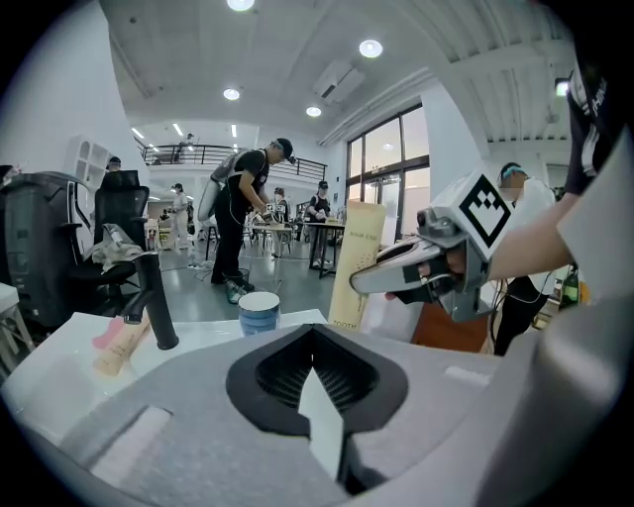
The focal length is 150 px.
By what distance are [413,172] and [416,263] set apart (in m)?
4.479

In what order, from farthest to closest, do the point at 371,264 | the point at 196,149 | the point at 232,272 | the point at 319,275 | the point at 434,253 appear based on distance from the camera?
1. the point at 196,149
2. the point at 319,275
3. the point at 232,272
4. the point at 371,264
5. the point at 434,253

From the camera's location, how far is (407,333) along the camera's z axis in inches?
38.23

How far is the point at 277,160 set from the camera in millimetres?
1218

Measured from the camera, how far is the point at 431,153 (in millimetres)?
2449

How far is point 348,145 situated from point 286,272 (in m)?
5.859

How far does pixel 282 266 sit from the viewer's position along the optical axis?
94.52 inches

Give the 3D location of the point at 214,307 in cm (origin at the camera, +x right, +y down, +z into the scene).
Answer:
(-86.7, 47.6, 108.8)

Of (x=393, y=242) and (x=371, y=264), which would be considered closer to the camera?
(x=371, y=264)

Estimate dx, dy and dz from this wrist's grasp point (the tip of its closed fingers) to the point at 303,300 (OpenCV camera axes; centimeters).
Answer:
(-13.1, 42.2, 130.0)

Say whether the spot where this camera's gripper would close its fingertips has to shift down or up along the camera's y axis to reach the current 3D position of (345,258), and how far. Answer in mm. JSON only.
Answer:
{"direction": "up", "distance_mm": 45}

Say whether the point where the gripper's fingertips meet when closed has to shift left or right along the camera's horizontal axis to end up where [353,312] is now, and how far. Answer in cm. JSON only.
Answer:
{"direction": "right", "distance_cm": 3.8}

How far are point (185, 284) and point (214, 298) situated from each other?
0.542 m

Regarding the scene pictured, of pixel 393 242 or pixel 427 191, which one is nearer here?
pixel 427 191

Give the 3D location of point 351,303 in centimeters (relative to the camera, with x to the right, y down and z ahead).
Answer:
(4.3, 6.4, 17.6)

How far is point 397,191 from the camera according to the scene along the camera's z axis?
12.271 ft

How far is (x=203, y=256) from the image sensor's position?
2.472 meters

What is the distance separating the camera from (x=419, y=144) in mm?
2892

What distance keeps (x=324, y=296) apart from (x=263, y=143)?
601.4 centimetres

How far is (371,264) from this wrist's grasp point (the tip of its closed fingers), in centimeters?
9.2

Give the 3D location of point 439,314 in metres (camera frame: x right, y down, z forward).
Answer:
(0.681, 0.348, 0.654)

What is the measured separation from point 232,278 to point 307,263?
1616 mm

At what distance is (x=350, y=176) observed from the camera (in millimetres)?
5452

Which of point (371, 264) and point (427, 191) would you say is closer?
point (371, 264)

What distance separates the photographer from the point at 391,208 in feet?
13.030

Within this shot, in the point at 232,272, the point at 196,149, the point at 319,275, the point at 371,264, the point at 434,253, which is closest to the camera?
the point at 434,253

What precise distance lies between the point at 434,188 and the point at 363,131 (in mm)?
3674
